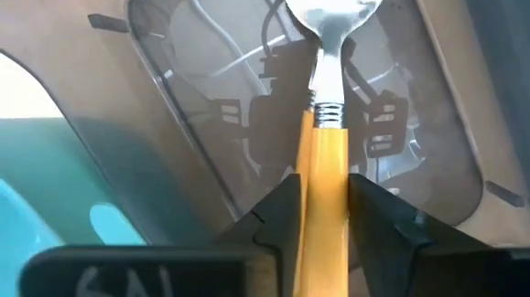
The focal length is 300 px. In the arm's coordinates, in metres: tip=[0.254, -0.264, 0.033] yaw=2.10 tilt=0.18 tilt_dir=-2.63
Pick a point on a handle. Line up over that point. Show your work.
Handle: pixel (324, 264)
Where the gripper would land: (322, 185)
Error right in the image ≈ -0.001 m
Error up in the image ≈ -0.021 m
Image right, in the arm's axes = (cos(yaw), sin(yaw)) = (cos(2.10), sin(2.10)) = (-0.505, 0.863)
Image up, in the arm's axes = (-sin(yaw), cos(yaw)) = (-0.863, -0.505)
Move = error right × image right + error up × image up = -0.001 × (-0.505, 0.863) + (-0.021) × (-0.863, -0.505) = (0.019, 0.010) m
Target = tip + move = (0.254, -0.264) + (0.019, 0.010) = (0.273, -0.254) m
Length of the move = √(0.019² + 0.010²) = 0.021 m
Lined up to begin with (within 0.02 m)? 0.021 ≥ 0.02, so no
